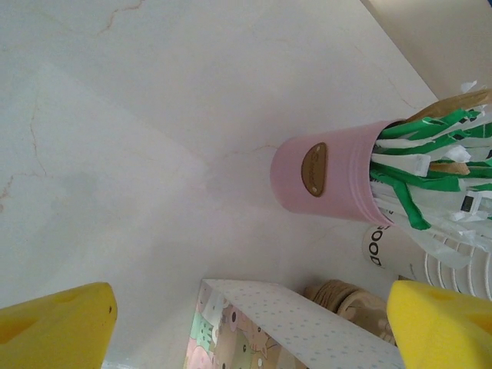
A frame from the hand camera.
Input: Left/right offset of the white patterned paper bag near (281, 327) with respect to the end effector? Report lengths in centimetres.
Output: Approximately 2.5 cm to the right.
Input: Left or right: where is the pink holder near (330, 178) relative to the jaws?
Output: Easy: right.
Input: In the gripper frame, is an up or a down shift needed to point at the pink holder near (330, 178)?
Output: Shift down.
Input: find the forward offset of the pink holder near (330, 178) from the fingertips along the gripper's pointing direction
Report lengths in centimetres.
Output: 20.4 cm along the approach axis.
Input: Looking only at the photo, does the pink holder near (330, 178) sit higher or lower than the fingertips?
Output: The pink holder near (330, 178) is higher in the photo.
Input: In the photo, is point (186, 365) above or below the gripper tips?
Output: In the photo, point (186, 365) is below the gripper tips.
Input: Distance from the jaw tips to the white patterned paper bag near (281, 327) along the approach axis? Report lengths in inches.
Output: 3.6 in ahead.
